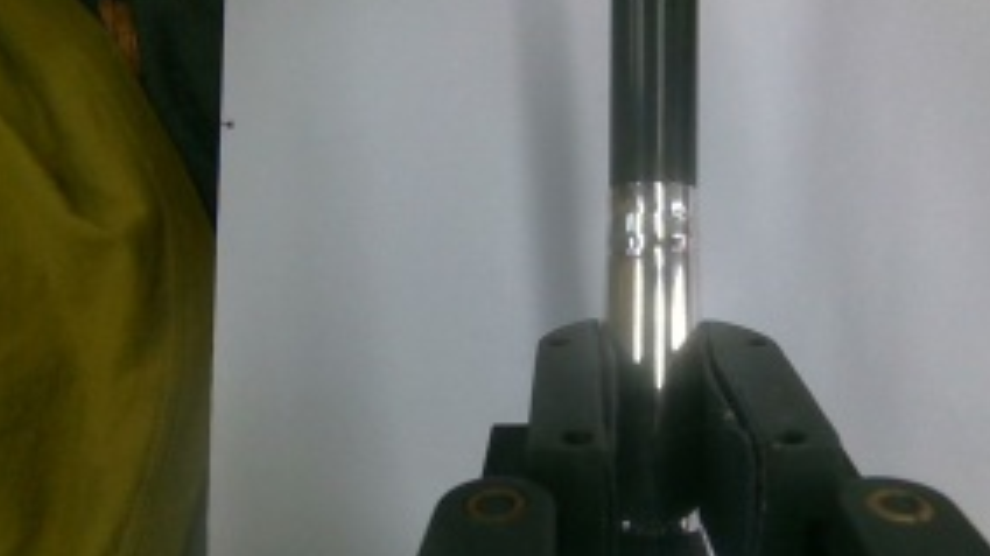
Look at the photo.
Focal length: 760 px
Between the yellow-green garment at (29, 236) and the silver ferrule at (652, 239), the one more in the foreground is the silver ferrule.
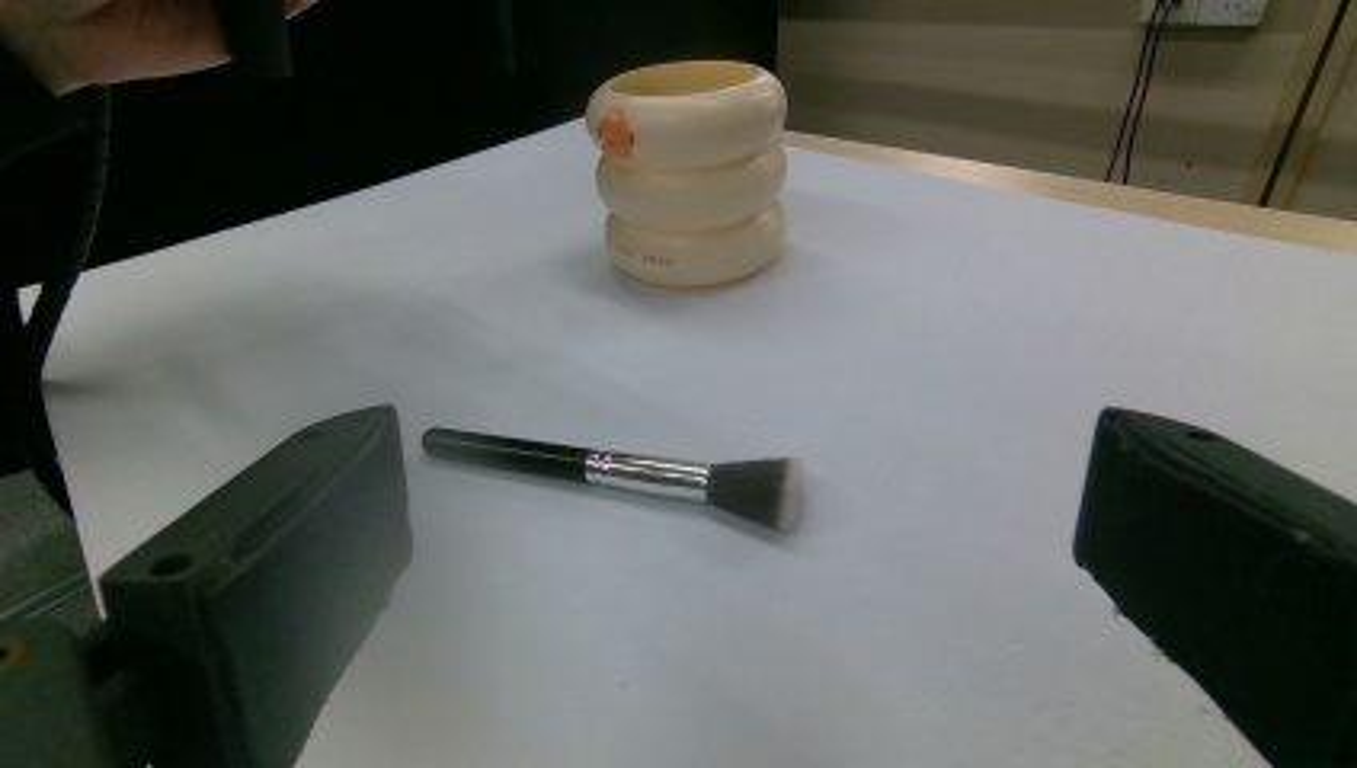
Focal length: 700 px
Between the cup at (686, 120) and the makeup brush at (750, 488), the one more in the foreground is the makeup brush.
